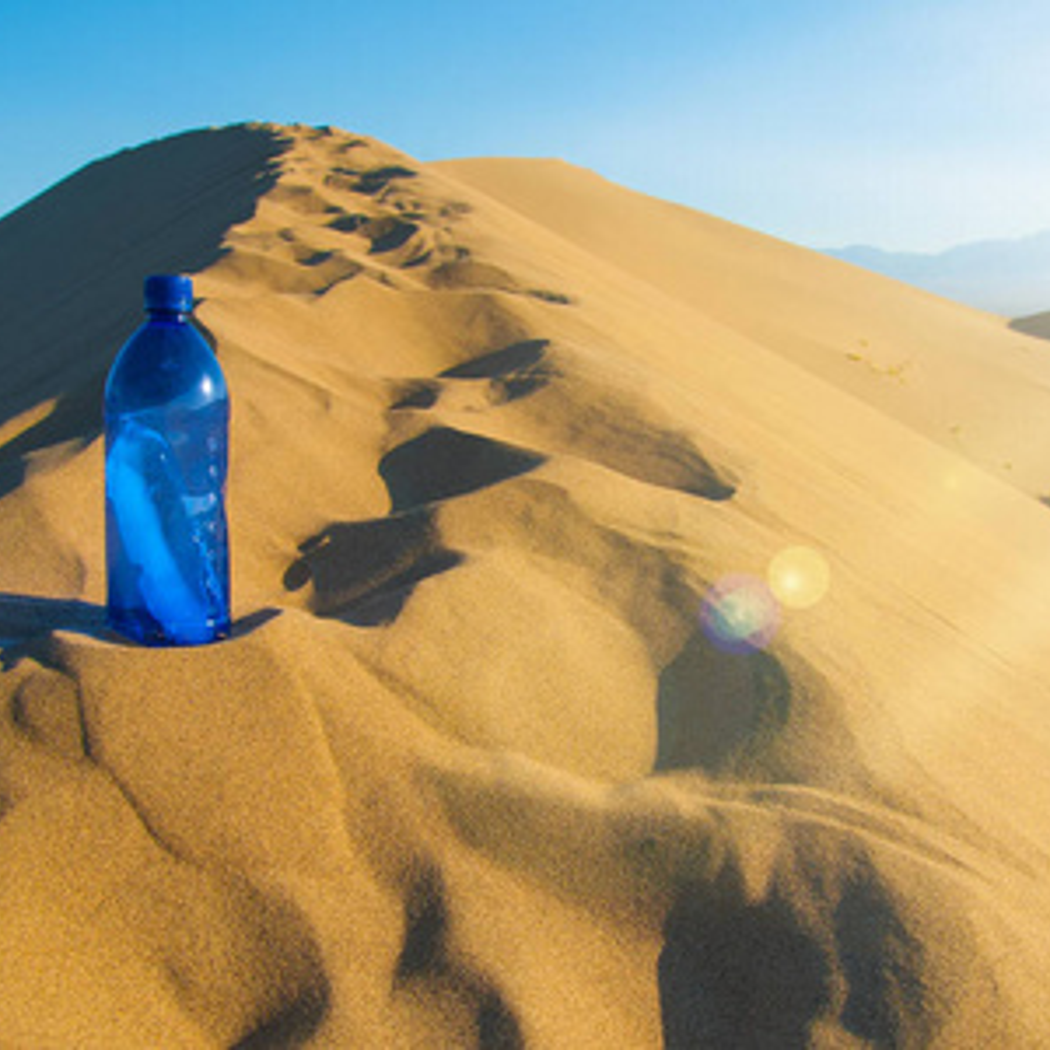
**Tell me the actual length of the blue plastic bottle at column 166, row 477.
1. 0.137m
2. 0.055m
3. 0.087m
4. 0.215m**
4

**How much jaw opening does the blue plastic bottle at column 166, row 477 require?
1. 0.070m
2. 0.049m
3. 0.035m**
1

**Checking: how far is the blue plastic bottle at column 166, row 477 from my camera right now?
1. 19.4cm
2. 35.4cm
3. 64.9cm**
3

